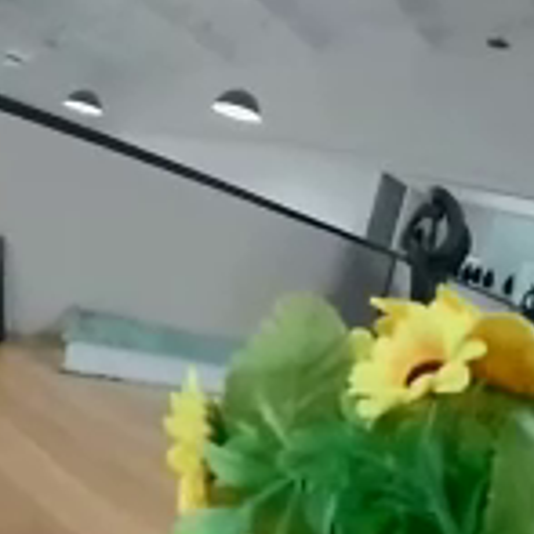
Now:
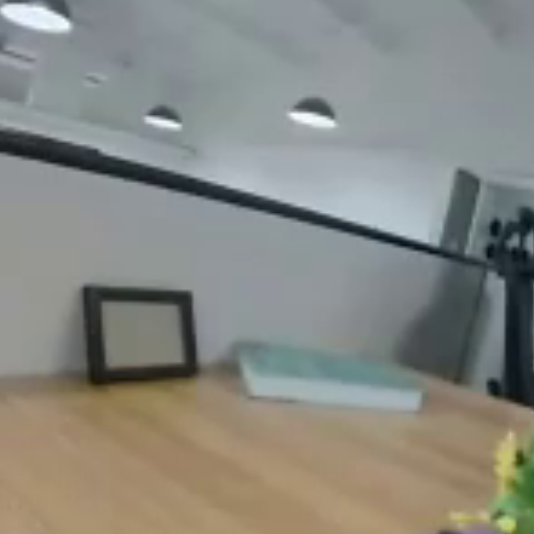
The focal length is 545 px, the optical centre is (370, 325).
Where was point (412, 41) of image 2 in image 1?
[343, 39]
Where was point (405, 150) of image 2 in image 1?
[329, 150]
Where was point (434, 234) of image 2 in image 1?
[354, 236]
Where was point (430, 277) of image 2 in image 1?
[330, 259]
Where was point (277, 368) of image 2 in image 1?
[106, 340]
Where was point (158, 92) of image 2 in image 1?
[80, 75]
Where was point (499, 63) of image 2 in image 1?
[430, 67]
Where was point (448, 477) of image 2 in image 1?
hidden
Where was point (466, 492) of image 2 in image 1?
hidden
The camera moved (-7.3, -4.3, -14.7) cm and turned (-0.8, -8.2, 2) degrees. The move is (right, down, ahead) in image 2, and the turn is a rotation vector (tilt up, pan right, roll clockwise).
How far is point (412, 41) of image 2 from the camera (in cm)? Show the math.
In image 1: (343, 39)
Lens distortion: too large to triangulate
Depth by eye ≈ 567.0 cm
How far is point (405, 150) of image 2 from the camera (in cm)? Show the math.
In image 1: (329, 150)
Lens distortion: small
Corrected for the turn = (329, 150) rotated by (0.8, 8.2, -2) degrees = (401, 142)
Disparity in y = 142 - 150 = -8 px, too small to triangulate
Depth by eye ≈ 595.1 cm
